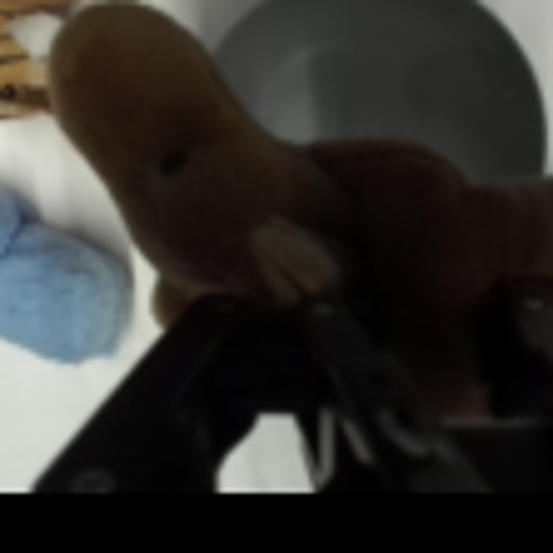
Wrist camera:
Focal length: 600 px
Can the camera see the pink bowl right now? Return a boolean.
False
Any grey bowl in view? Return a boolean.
True
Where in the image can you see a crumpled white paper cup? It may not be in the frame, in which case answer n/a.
n/a
